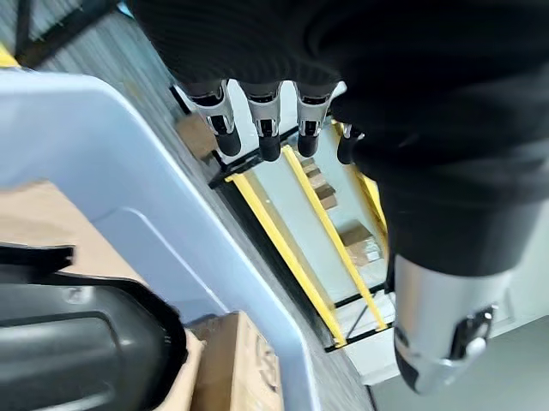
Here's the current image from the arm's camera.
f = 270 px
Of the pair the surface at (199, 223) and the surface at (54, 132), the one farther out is the surface at (199, 223).
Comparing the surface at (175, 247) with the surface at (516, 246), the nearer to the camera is the surface at (516, 246).
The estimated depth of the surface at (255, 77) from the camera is 0.08 meters.
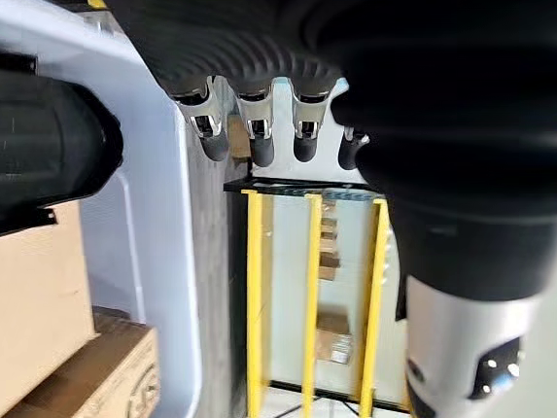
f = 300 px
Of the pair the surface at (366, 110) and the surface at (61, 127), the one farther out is the surface at (61, 127).
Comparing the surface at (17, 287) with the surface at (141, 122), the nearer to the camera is the surface at (17, 287).
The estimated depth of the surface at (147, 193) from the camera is 0.36 meters.
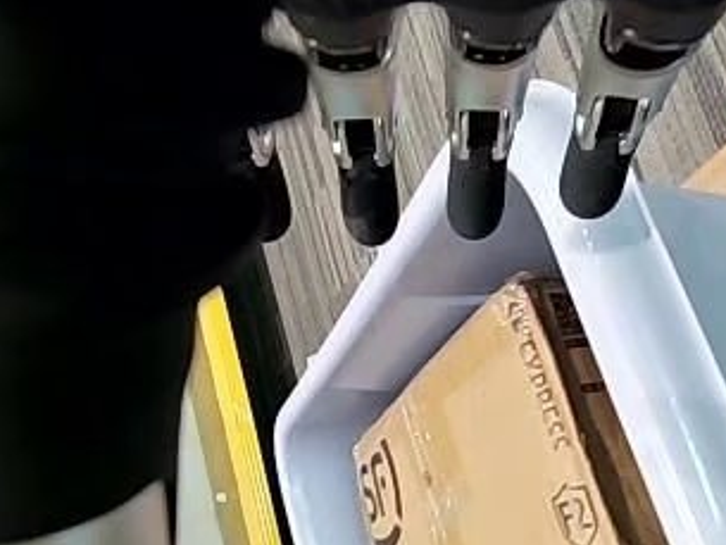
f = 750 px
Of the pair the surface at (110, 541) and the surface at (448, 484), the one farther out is the surface at (448, 484).
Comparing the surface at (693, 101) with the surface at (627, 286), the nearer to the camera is the surface at (627, 286).
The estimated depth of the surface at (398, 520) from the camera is 0.42 meters.
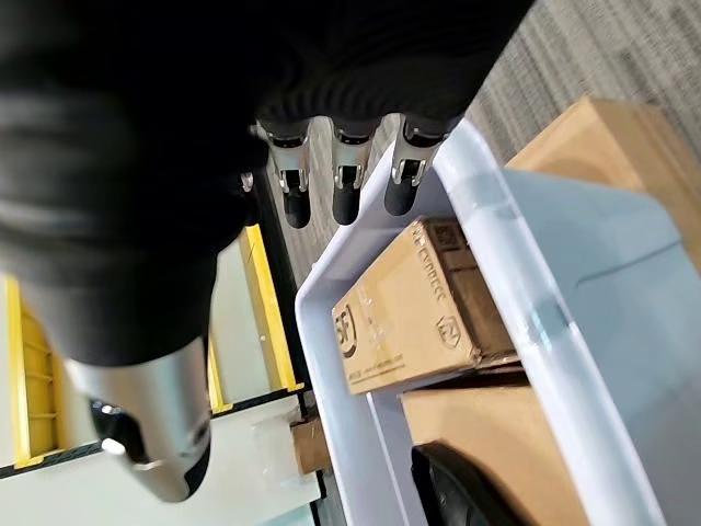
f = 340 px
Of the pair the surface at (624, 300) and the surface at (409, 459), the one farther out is the surface at (409, 459).
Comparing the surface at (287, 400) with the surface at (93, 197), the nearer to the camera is the surface at (93, 197).
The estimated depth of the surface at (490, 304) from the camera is 0.27 meters.
